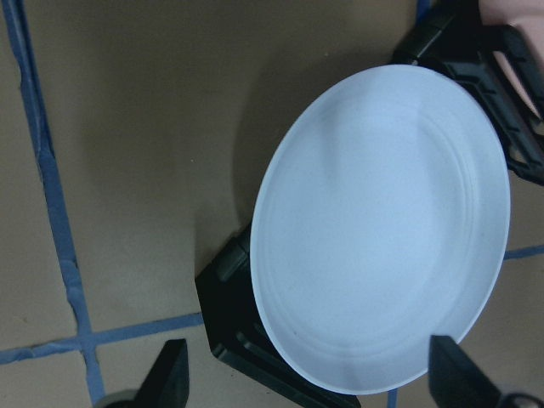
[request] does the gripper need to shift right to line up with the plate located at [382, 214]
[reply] Yes.
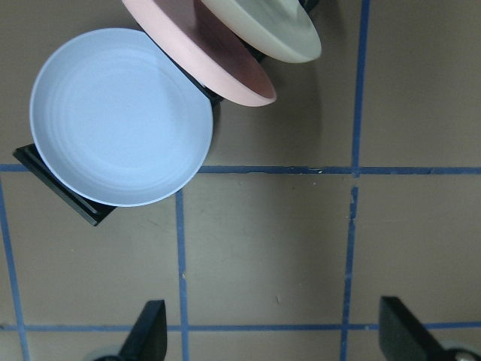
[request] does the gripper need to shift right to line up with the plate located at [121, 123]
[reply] No.
